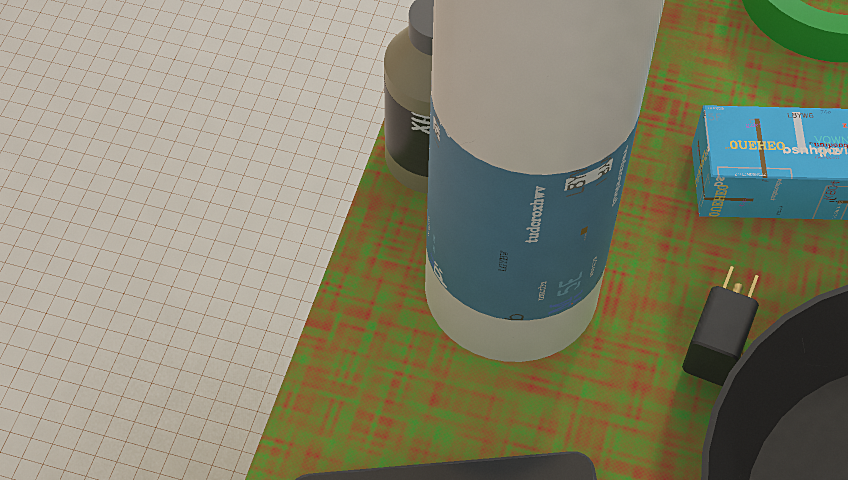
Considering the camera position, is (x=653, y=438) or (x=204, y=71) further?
(x=204, y=71)

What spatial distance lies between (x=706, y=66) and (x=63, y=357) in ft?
3.53

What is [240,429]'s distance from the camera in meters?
1.64

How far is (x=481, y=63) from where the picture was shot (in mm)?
534

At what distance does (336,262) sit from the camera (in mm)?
737

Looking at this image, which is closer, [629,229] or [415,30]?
[415,30]

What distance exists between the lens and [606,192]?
1.997ft

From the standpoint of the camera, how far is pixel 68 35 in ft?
6.45

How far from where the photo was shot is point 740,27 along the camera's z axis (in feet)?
2.73

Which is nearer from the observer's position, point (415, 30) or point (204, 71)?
point (415, 30)

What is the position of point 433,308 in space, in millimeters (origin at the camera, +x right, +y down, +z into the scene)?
(5, 34, 713)

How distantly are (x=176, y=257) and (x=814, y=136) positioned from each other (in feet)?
3.76

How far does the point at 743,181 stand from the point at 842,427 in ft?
0.43

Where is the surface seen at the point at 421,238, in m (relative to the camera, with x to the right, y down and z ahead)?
(-0.001, -0.001, 0.746)

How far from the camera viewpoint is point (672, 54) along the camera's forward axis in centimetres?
81.8

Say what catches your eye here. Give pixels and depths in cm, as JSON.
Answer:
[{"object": "charger", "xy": [721, 332], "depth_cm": 68.2}]

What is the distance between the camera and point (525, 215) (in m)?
0.60

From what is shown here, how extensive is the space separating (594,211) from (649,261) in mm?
135
